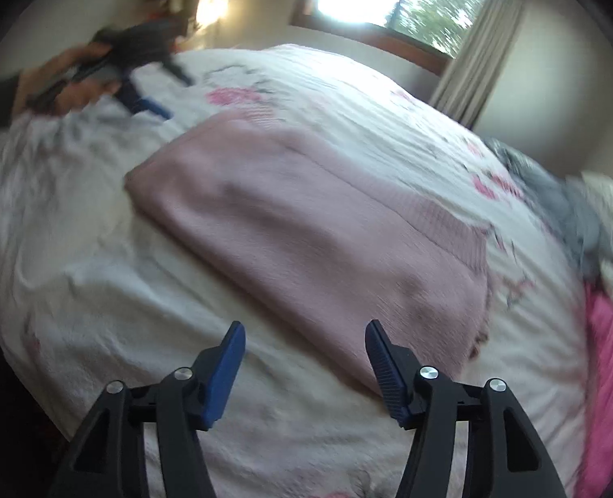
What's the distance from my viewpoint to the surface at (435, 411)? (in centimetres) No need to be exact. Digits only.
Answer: 5
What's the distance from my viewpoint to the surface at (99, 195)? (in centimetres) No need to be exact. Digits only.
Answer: 22
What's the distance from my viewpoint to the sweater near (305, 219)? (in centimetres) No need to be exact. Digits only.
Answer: 29
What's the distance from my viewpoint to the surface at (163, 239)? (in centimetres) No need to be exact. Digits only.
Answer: 24
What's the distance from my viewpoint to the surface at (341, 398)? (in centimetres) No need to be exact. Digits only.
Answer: 19
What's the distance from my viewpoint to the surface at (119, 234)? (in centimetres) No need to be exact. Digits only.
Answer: 22
